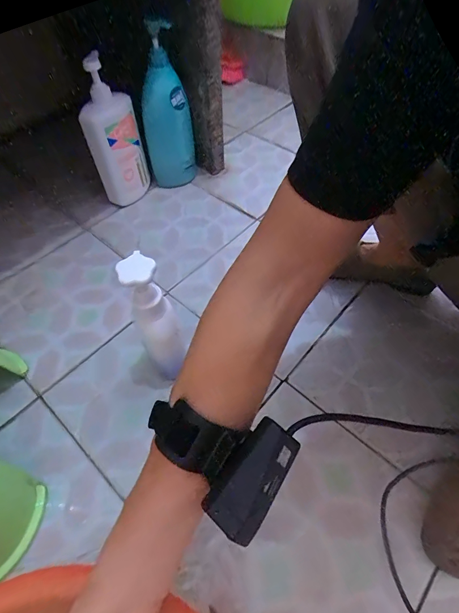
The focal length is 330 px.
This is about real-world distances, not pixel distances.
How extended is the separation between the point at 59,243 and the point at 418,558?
2.319 ft

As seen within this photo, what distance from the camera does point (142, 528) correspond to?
0.737 feet

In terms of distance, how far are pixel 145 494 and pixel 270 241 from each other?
196mm

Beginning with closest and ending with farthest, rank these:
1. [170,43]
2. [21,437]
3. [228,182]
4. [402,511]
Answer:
1. [402,511]
2. [21,437]
3. [170,43]
4. [228,182]

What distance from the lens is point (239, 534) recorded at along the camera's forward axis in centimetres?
19.8

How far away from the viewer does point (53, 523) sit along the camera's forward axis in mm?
391

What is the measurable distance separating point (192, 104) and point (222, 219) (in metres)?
0.21

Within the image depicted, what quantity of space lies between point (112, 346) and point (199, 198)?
360 millimetres

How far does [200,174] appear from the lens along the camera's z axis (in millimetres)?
721

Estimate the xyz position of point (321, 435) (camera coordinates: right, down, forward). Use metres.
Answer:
(0.122, 0.170, 0.443)

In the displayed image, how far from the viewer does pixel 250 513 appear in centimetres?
20.4

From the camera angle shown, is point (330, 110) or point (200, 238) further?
point (200, 238)

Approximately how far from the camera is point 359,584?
35.5 centimetres

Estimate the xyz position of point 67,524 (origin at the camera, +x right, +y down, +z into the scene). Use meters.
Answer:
(-0.188, 0.253, 0.389)

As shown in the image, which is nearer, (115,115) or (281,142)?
(115,115)

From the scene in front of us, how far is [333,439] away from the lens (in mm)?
440

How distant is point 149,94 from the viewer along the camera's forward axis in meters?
0.54

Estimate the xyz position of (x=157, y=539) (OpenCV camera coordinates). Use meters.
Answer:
(-0.048, 0.155, 0.223)

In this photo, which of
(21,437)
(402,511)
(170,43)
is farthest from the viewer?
(170,43)

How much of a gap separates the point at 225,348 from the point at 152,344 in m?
0.19

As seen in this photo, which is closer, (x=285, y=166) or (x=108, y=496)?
(x=108, y=496)

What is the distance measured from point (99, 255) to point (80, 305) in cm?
10.7

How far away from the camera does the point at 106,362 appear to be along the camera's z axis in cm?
50.1
